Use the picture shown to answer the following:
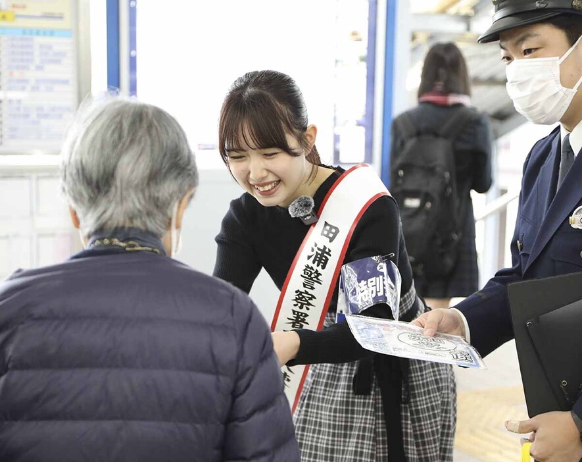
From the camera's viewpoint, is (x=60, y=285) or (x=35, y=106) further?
(x=35, y=106)

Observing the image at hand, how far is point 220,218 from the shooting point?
3645 millimetres

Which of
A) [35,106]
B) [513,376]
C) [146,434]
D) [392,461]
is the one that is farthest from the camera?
[513,376]

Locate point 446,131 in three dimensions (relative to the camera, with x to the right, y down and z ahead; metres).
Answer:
(0.82, -0.52, 3.99)

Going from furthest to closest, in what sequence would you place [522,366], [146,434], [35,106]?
1. [35,106]
2. [522,366]
3. [146,434]

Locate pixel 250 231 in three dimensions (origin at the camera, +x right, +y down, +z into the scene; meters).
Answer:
(-0.11, 0.00, 2.01)

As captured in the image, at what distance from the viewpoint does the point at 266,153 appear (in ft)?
6.09

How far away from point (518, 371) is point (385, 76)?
7.61 ft

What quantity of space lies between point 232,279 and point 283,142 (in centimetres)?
41

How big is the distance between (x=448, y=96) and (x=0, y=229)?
231 cm

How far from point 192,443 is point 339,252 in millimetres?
872

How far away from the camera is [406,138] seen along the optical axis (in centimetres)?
398

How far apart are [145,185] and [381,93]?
2.93 m

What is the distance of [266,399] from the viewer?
1.21m

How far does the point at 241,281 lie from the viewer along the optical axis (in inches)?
80.0

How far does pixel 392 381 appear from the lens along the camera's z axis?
6.36 feet

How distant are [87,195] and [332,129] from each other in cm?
276

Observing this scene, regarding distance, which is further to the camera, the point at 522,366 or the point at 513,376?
the point at 513,376

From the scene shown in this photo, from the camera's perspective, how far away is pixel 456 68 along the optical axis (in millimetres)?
3965

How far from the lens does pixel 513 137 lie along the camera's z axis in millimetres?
13570

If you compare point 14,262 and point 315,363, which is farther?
point 14,262

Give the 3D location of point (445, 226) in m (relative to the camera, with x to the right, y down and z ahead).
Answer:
(0.82, -0.03, 4.05)

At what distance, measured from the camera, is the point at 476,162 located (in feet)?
13.3
